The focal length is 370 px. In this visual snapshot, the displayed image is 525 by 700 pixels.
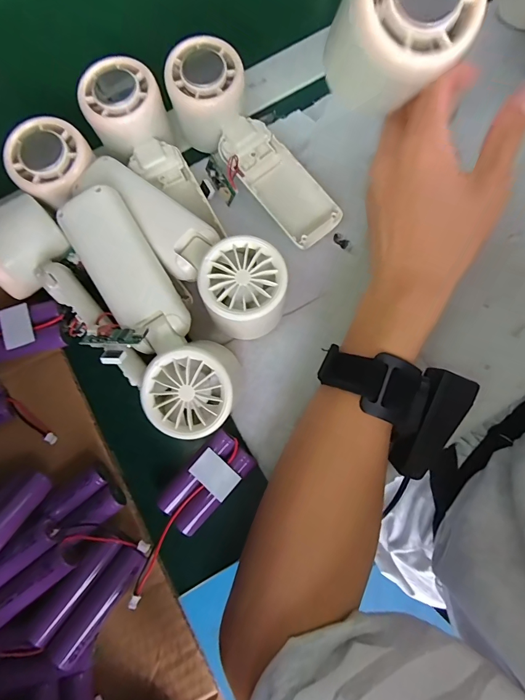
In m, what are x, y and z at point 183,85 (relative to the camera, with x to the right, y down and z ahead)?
(-0.056, -0.188, 0.260)

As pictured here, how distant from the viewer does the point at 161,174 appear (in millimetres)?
274

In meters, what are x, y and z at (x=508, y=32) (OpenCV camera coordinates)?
(0.207, -0.267, 0.309)

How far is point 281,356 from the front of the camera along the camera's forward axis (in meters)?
0.26

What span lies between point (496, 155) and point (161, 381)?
0.726 feet

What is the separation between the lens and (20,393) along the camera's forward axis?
0.27 metres

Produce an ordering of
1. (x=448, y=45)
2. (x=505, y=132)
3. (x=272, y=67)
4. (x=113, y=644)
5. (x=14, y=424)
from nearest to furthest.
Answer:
(x=448, y=45), (x=505, y=132), (x=113, y=644), (x=14, y=424), (x=272, y=67)

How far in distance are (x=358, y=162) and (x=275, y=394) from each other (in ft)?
0.66

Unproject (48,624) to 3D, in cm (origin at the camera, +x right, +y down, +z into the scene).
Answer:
(-12.2, 15.7, 21.0)

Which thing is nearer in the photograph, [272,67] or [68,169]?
[68,169]

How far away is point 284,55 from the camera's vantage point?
31.9 centimetres

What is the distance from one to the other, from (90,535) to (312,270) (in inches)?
9.32

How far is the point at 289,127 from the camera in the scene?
0.30 meters

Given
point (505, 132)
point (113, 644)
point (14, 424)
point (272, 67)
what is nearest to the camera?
point (505, 132)

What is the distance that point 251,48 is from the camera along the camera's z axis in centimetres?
49.0

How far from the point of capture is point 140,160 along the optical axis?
27.1 centimetres

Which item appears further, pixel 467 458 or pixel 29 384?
pixel 467 458

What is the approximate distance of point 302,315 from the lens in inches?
10.64

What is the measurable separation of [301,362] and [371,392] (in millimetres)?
73

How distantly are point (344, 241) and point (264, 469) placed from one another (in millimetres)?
184

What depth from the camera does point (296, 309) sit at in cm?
27.2

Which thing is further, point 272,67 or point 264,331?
point 272,67

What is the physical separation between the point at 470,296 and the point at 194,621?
0.30m
